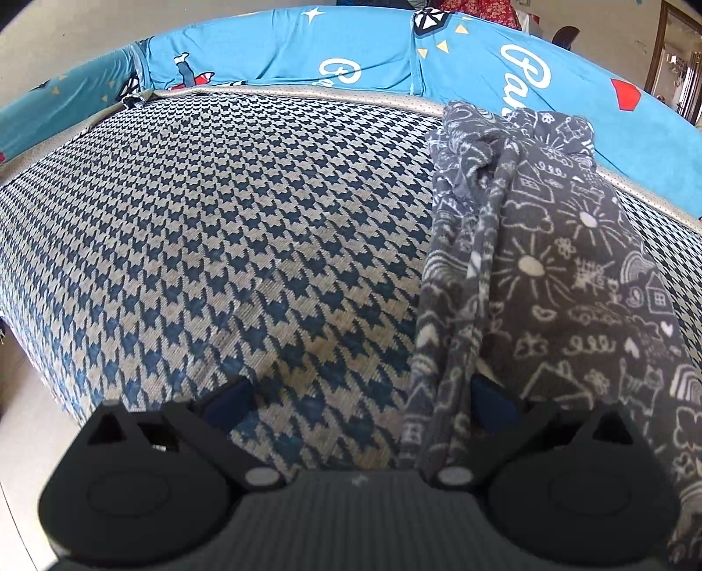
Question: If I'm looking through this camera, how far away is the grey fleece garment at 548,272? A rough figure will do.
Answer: 18 centimeters

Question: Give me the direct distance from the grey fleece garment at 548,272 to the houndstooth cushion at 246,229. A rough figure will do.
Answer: 22 centimeters

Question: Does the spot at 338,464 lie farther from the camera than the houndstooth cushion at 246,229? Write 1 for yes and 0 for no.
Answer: 0

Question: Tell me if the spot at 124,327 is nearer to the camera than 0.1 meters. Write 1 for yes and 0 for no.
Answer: 0

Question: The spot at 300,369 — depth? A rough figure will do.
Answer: 16 centimeters

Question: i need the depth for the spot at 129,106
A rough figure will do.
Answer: 50 centimeters

